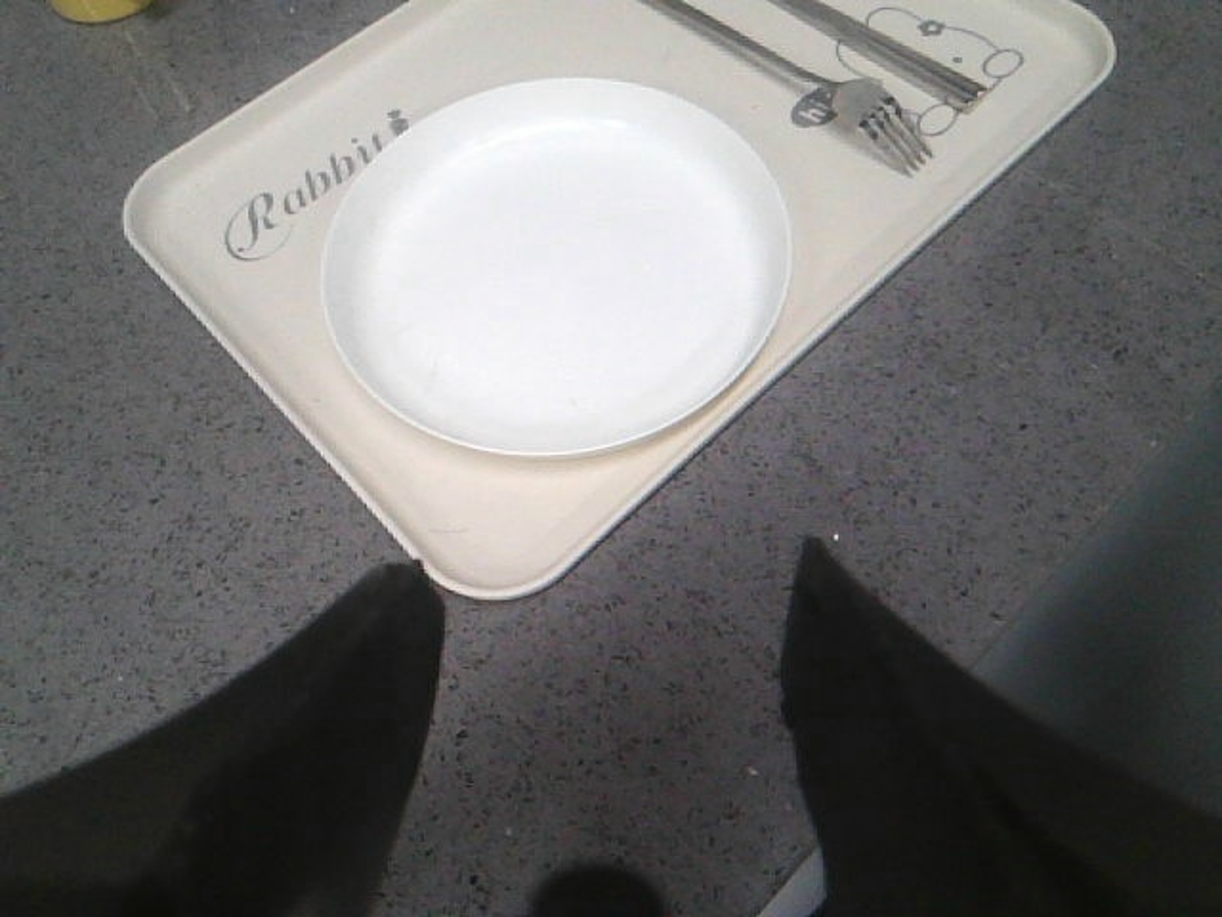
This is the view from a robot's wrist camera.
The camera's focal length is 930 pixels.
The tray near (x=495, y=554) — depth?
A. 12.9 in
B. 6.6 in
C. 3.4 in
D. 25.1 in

A

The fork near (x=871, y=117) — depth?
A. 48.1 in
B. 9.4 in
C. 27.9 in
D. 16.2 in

D

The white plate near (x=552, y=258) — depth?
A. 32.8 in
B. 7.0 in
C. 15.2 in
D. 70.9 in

C

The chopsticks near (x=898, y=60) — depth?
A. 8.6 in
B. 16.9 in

B

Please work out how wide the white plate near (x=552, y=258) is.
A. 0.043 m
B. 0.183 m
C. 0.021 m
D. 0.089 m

B

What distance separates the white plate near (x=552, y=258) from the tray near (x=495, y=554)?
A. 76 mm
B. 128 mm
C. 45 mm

B

